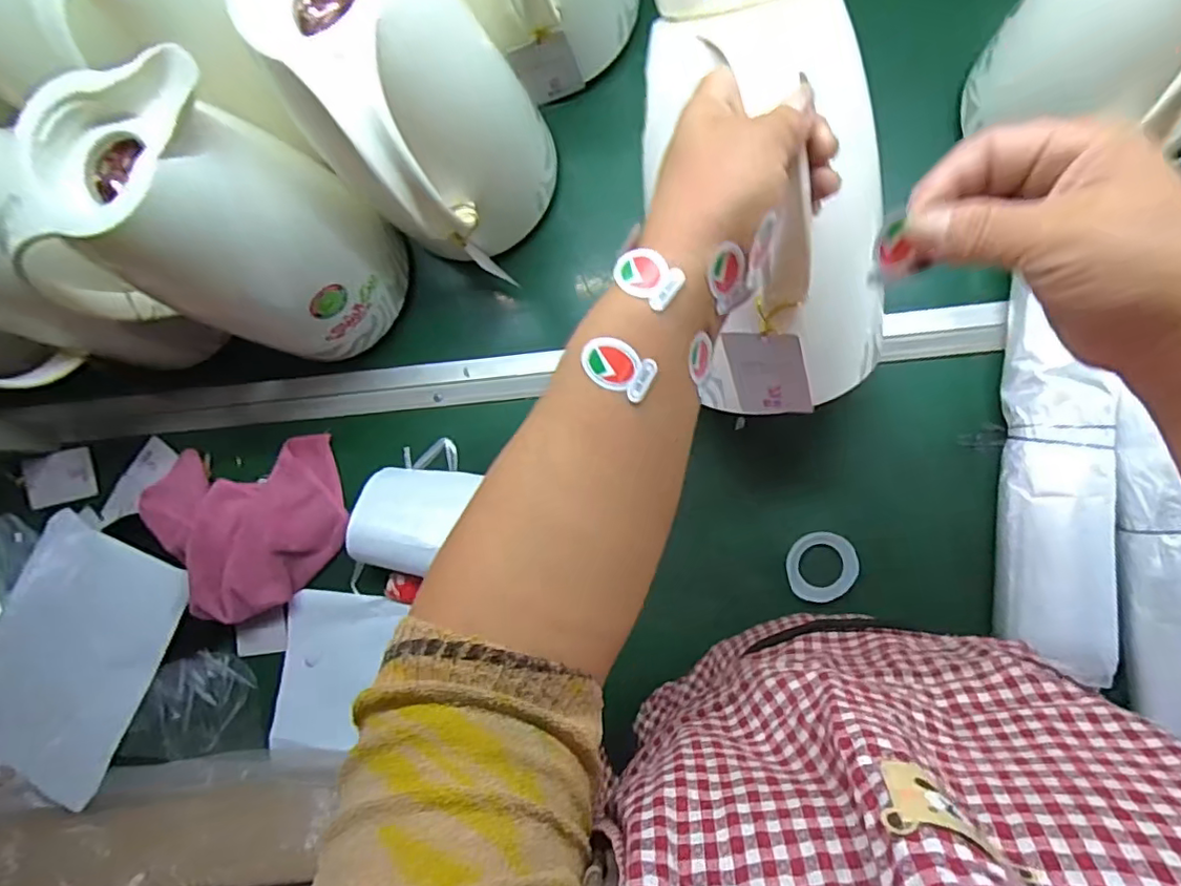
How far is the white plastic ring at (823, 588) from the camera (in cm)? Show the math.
Edge pixels: (785, 568), (860, 568)
Actual size ≈ 6.4 cm
Size in pixels = 860 − 785 = 75 px
Focal length ≈ 610 px
Distance from the camera = focal length × actual size ÷ size in pixels = 610 × 6.4 ÷ 75 = 52.1 cm
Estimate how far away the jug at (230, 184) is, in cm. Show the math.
Edge pixels: (12, 155), (405, 243)
Actual size ≈ 30.6 cm
Size in pixels = √((405 − 12)² + (243 − 155)²) = 403 px
Distance from the camera = focal length × actual size ÷ size in pixels = 610 × 30.6 ÷ 403 = 46.3 cm
